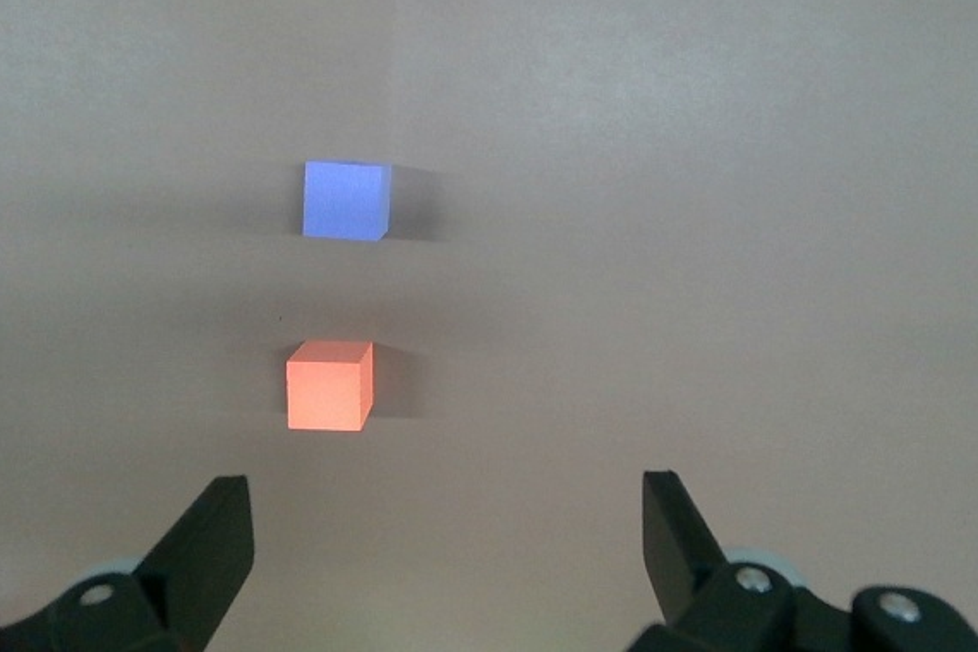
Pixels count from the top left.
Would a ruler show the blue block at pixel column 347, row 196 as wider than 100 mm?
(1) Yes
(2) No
2
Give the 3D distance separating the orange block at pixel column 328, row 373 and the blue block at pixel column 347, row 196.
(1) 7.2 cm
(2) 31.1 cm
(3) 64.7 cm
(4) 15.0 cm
4
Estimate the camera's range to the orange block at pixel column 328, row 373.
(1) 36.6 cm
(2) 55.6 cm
2
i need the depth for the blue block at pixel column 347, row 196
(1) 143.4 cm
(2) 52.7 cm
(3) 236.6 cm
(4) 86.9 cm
2
